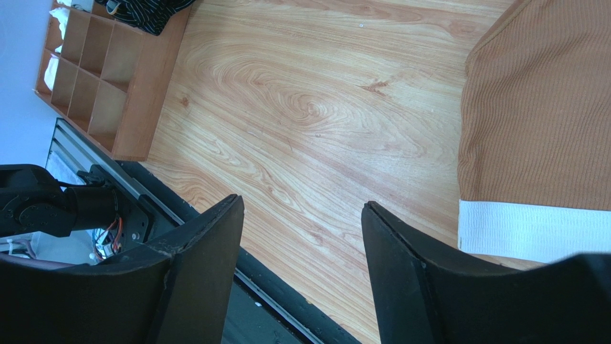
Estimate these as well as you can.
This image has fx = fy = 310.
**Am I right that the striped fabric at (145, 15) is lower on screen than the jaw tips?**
No.

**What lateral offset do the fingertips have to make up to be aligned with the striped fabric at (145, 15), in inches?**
Left: 7.4 in.

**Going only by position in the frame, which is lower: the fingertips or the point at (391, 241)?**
The point at (391, 241).

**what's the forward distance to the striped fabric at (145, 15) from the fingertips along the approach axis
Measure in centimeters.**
29.3 cm.

